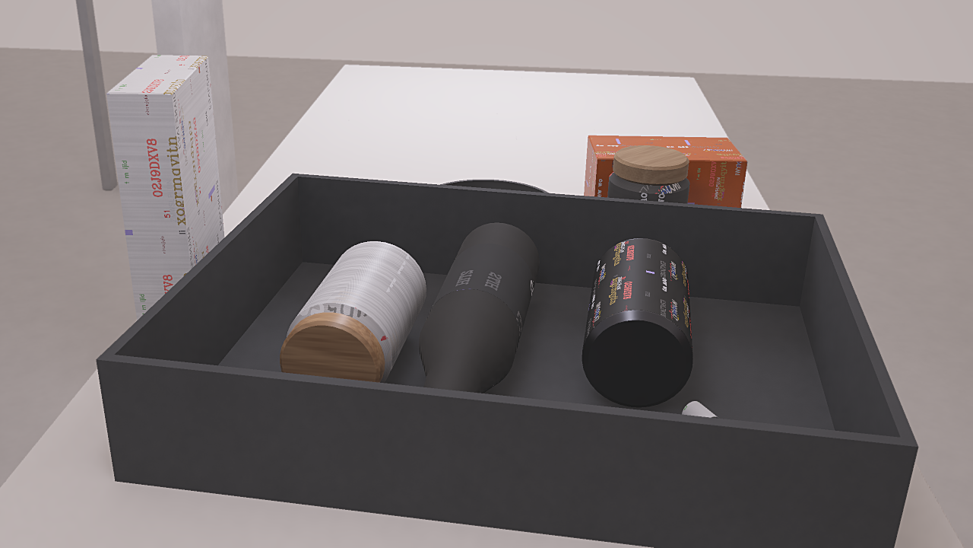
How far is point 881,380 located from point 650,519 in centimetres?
13.8

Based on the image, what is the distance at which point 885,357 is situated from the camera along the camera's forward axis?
2420 mm

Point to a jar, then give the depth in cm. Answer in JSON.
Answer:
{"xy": [357, 316], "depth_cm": 58.5}

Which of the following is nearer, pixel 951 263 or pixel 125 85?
pixel 125 85

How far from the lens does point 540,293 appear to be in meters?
0.759

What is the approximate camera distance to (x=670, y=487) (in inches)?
19.09

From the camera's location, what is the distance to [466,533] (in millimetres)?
507

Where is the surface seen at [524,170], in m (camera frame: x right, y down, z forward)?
(0.040, -0.106, 1.032)

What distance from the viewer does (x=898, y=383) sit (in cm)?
230.8

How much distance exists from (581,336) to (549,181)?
0.335 metres

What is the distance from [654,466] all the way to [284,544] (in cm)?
18.6

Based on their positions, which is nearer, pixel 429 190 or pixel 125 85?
pixel 125 85

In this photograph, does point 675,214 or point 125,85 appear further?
point 675,214

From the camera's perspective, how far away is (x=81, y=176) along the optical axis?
3.463 metres

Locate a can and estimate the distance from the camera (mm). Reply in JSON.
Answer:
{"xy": [638, 325], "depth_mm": 587}

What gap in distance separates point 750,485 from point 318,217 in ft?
1.395

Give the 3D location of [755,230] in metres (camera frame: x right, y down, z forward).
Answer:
(0.197, -0.031, 0.731)

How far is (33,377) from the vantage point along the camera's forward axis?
7.343 feet

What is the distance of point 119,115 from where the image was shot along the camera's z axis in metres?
0.574
